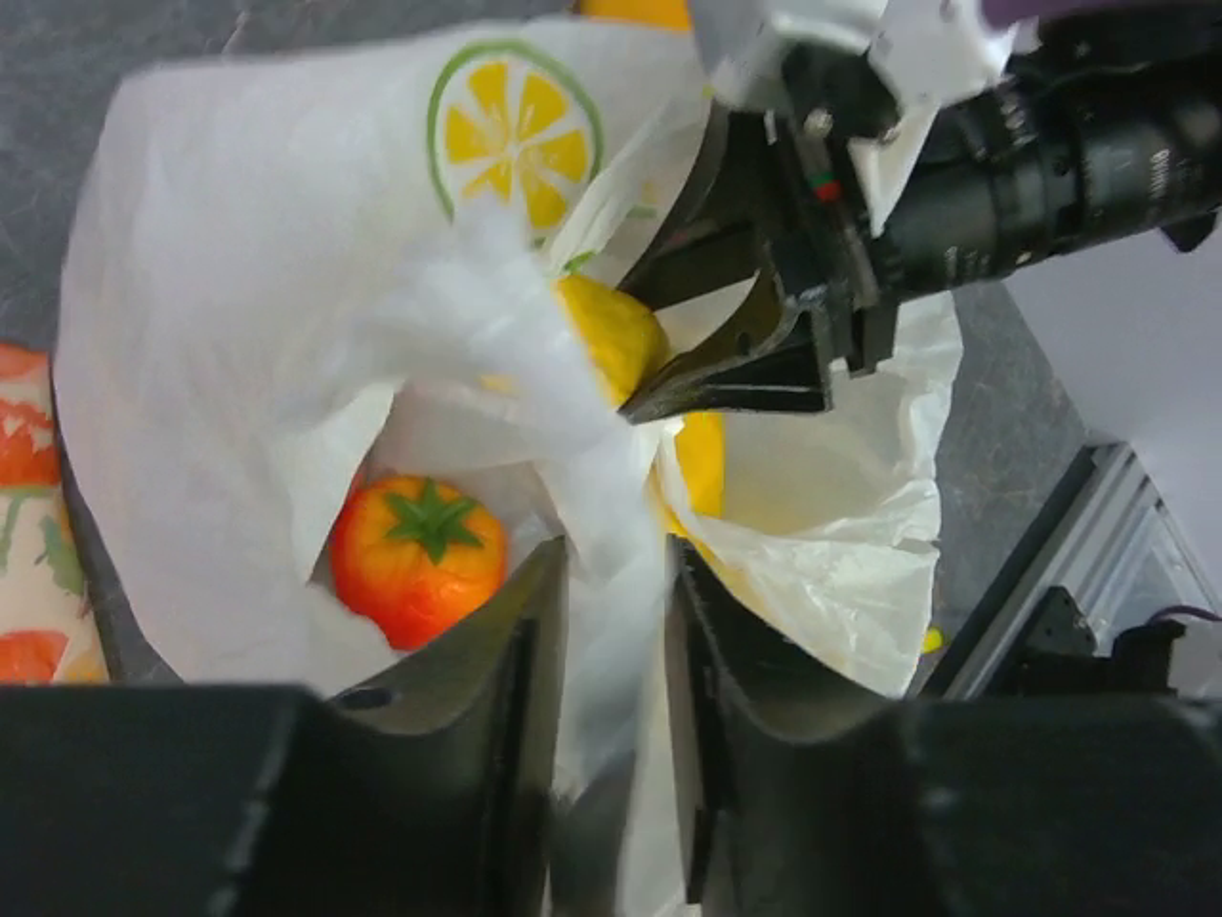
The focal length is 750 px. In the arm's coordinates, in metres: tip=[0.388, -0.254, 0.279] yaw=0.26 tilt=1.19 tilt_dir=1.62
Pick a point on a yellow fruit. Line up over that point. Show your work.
Yellow fruit: pixel (621, 333)
Where the gripper would land: (418, 608)
Offset right in the picture ≈ 0.050 m
Offset up in the picture ≈ 0.096 m
Picture right, in the arm's axes = (cos(yaw), sin(yaw)) = (cos(0.26), sin(0.26)) = (0.966, 0.257)
Picture up, in the arm's axes = (-sin(yaw), cos(yaw)) = (-0.257, 0.966)
Move = offset right × picture right + offset up × picture up = 0.050 × (0.966, 0.257) + 0.096 × (-0.257, 0.966) = (0.024, 0.106) m
Target = tip + move = (0.388, -0.254) + (0.024, 0.106) = (0.412, -0.148) m
Distance to move = √(0.024² + 0.106²) = 0.109 m
Already lined up (within 0.02 m)? 0.109 ≥ 0.02, so no
